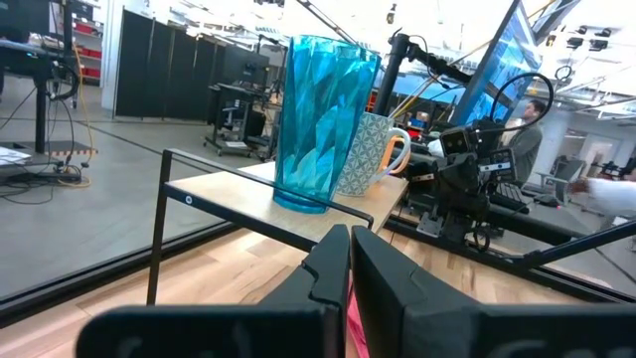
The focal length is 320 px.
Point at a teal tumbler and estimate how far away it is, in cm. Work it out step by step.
Position in the image: (332, 66)
Edge pixels: (300, 193), (338, 40)
Apparent size = sqrt((338 - 300)**2 + (193 - 40)**2) = 158 px
Physical size ~ 13.7 cm
Depth = focal length * physical size / apparent size = 320 * 13.7 / 158 = 27.7 cm
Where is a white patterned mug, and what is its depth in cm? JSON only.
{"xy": [376, 130], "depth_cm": 38.2}
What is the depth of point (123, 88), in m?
4.54
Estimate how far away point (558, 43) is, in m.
3.94
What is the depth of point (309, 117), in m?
0.28
